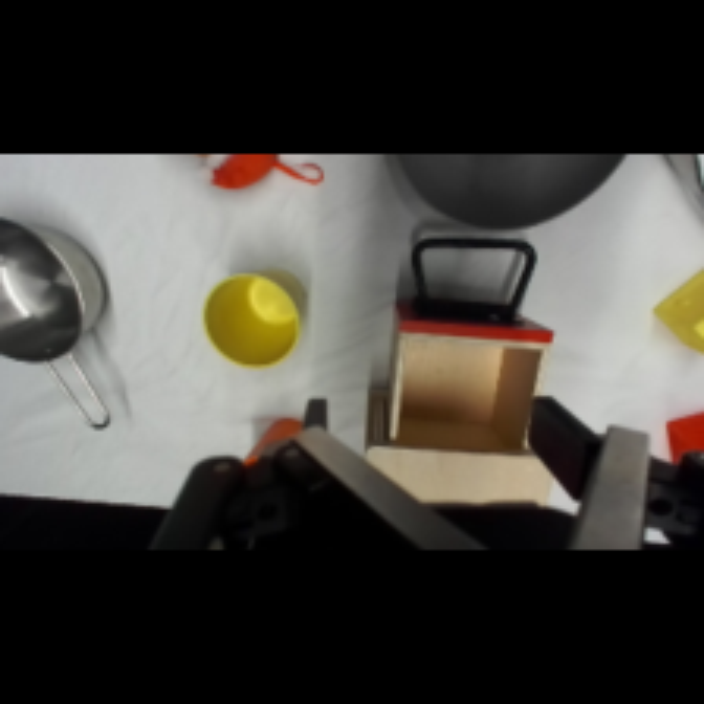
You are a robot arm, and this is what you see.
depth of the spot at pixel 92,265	37.6 centimetres
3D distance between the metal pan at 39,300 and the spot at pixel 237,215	23.7 centimetres
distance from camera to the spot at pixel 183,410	43.9 centimetres
